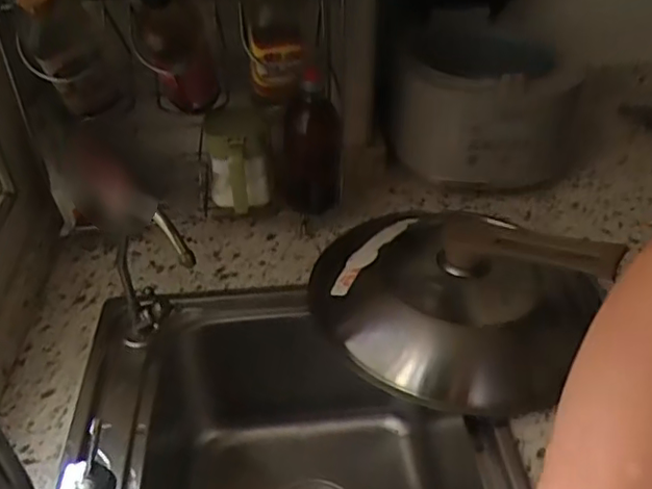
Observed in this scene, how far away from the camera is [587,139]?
90.6cm

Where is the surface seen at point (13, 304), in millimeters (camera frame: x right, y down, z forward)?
(-325, 62, 662)

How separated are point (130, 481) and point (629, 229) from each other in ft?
2.074

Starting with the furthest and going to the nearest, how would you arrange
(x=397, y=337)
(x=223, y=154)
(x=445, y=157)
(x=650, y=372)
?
1. (x=445, y=157)
2. (x=223, y=154)
3. (x=397, y=337)
4. (x=650, y=372)

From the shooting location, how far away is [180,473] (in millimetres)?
766

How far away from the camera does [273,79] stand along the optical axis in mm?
674

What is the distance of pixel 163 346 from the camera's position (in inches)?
27.49

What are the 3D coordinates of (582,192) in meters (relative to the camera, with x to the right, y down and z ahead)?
(0.349, -0.070, 0.869)

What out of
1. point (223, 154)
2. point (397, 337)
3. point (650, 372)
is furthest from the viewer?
point (223, 154)

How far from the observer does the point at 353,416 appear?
0.773m

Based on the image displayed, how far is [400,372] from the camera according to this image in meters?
0.658

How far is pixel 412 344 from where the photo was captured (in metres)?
0.643

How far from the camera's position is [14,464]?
0.189 meters

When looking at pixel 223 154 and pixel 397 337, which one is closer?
pixel 397 337

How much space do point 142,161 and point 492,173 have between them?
449mm

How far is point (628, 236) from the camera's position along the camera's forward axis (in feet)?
2.553

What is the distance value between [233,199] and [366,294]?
20.0 cm

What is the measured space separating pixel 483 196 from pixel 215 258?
0.361 metres

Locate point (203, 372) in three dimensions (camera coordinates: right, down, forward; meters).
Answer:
(-0.138, 0.145, 0.720)

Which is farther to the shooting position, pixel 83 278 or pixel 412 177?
pixel 412 177

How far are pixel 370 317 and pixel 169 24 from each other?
0.357 meters

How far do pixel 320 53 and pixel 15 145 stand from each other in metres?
0.358

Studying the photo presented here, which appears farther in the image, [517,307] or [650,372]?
[517,307]
